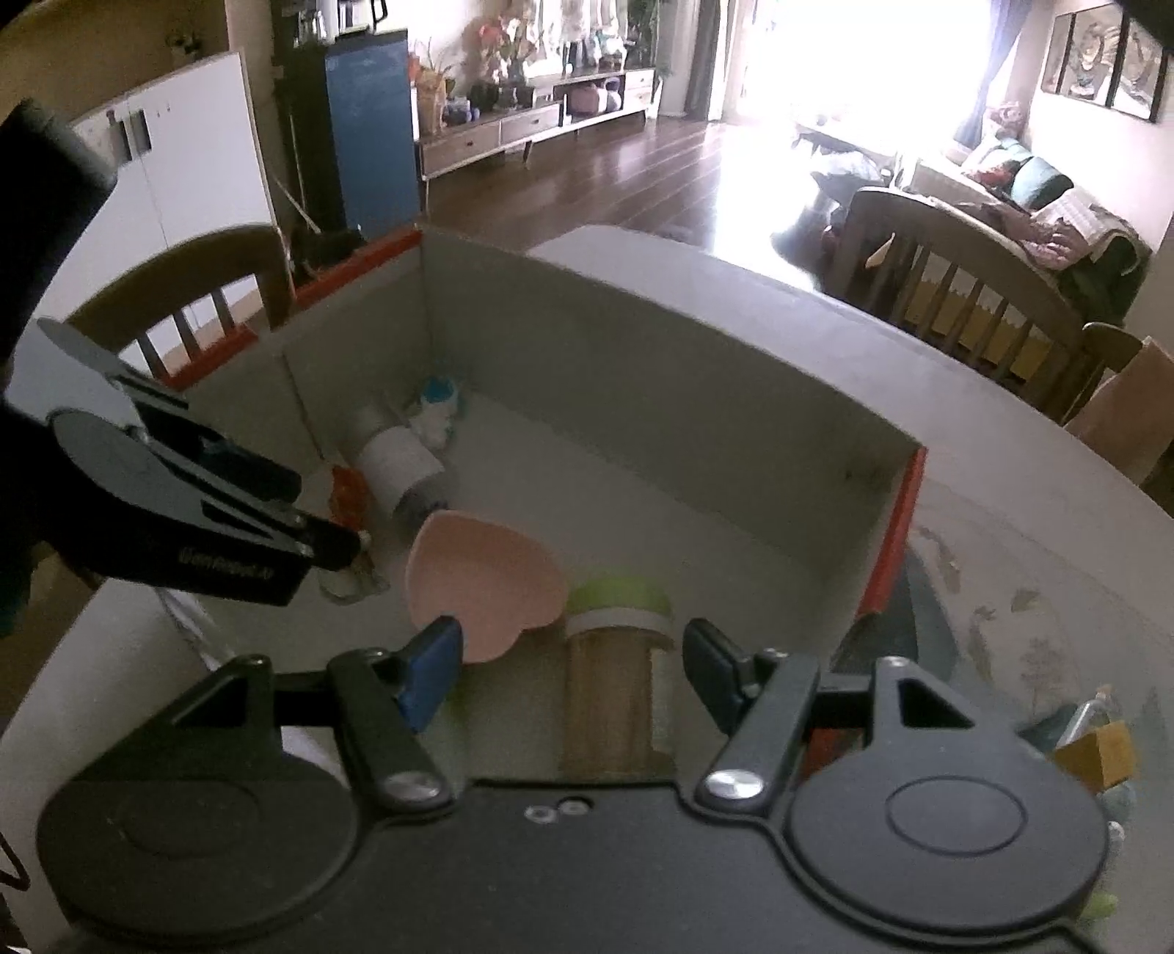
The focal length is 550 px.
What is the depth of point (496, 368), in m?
0.306
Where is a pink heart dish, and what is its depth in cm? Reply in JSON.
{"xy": [483, 579], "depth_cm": 22.4}
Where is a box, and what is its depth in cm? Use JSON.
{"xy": [660, 366], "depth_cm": 23.9}
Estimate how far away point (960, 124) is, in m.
2.644
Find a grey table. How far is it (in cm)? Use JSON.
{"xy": [1028, 514], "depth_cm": 29.8}
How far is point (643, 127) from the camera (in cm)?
337.0
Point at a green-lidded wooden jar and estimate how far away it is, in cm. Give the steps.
Pixel: (621, 652)
Edge pixels: (565, 678), (671, 679)
Apparent span = sqrt((671 - 565)^2 + (679 - 678)^2) = 106 px
True span ≈ 4.0 cm
Depth = focal length * true span / apparent span = 550 * 4.0 / 106 = 20.8 cm
